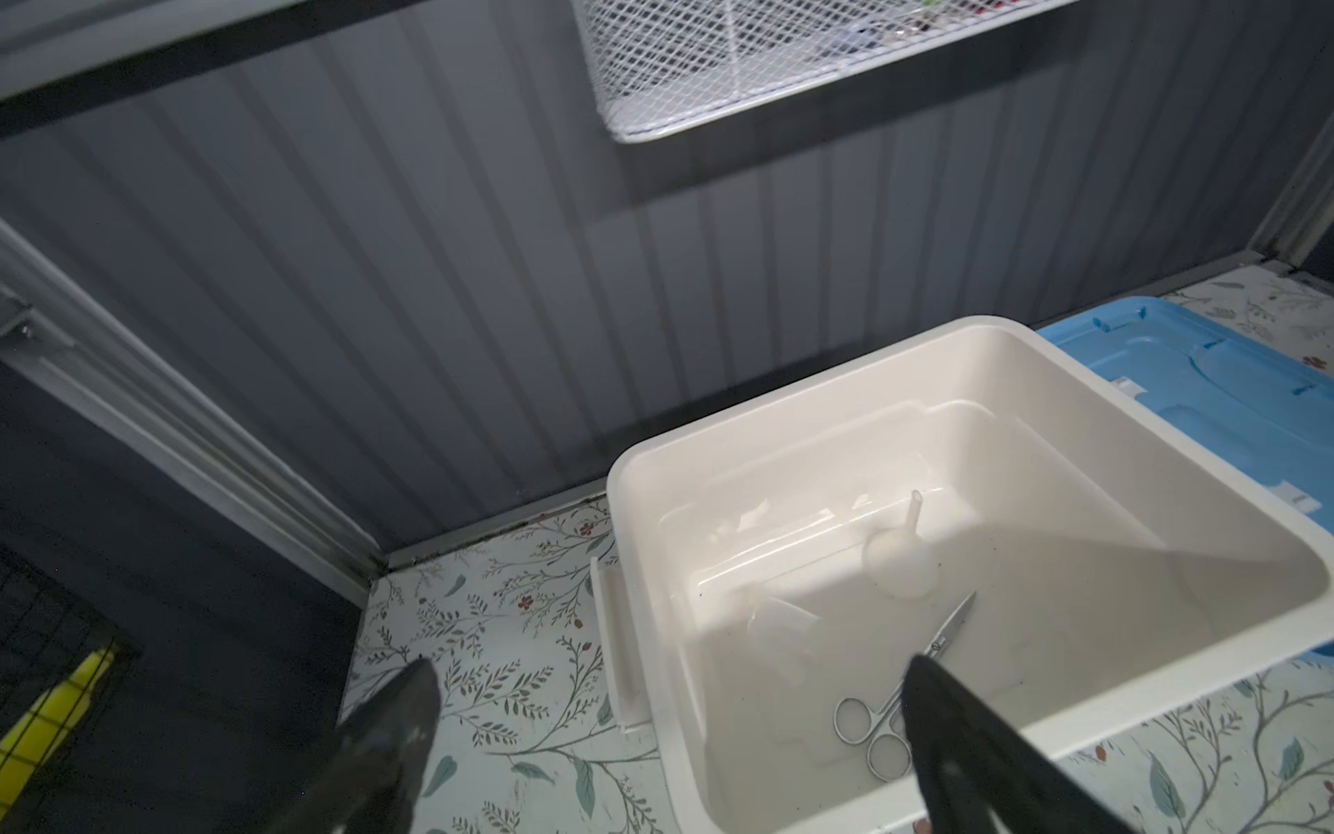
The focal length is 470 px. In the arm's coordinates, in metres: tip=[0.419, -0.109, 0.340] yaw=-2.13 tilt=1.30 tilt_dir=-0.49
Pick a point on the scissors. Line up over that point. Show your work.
Scissors: pixel (882, 731)
Spot straight below the gripper: below the picture
Error right in the picture: about 0.089 m
Error up in the picture: about 0.070 m
Picture right, in the arm's axes = (cos(yaw), sin(yaw)) = (cos(-2.13), sin(-2.13)) = (-0.531, -0.848)
Picture up, in the arm's axes = (-sin(yaw), cos(yaw)) = (0.848, -0.531)
Move = error right * picture right + error up * picture up = 0.089 * (-0.531, -0.848) + 0.070 * (0.848, -0.531) = (0.012, -0.113) m
Target = tip + move = (0.419, -0.109) + (0.012, -0.113) = (0.431, -0.222) m
Length of the move = sqrt(0.012^2 + (-0.113)^2) = 0.114 m
Already lined up (within 0.02 m)? 0.114 >= 0.02, so no
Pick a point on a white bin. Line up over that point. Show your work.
White bin: pixel (1146, 575)
Spot straight below the gripper: below the picture
Error right in the picture: about 0.254 m
Error up in the picture: about 0.112 m
Picture right, in the arm's axes = (cos(yaw), sin(yaw)) = (cos(-2.13), sin(-2.13)) = (-0.531, -0.848)
Picture up, in the arm's axes = (-sin(yaw), cos(yaw)) = (0.848, -0.531)
Move = error right * picture right + error up * picture up = 0.254 * (-0.531, -0.848) + 0.112 * (0.848, -0.531) = (-0.040, -0.275) m
Target = tip + move = (0.419, -0.109) + (-0.040, -0.275) = (0.379, -0.384) m
Length of the move = sqrt((-0.040)^2 + (-0.275)^2) = 0.278 m
Already lined up (within 0.02 m)? 0.278 >= 0.02, so no
